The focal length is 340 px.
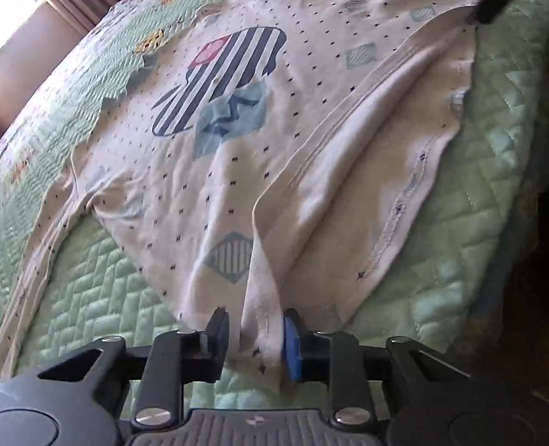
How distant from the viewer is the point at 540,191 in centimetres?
16.2

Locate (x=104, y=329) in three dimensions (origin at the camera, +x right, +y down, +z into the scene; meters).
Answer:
(-0.122, 0.076, 0.216)

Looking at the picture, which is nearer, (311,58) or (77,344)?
(77,344)

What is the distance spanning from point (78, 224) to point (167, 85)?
0.196 meters

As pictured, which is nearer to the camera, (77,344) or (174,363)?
(174,363)

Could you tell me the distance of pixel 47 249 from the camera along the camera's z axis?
31.4 centimetres

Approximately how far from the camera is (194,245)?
8.48 inches

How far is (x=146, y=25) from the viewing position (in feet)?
2.134

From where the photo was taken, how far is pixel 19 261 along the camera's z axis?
0.362 metres

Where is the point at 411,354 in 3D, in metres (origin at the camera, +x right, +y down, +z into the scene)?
(0.040, 0.037, 0.087)

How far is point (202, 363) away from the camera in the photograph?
96mm

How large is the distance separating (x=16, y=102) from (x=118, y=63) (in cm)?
189.4

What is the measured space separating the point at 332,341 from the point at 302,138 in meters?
0.150

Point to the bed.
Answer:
(513, 114)

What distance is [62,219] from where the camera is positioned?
0.326 metres

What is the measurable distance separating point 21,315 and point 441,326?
1.234ft

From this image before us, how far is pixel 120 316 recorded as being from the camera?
0.216 meters

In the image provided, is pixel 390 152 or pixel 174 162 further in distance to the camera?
pixel 174 162
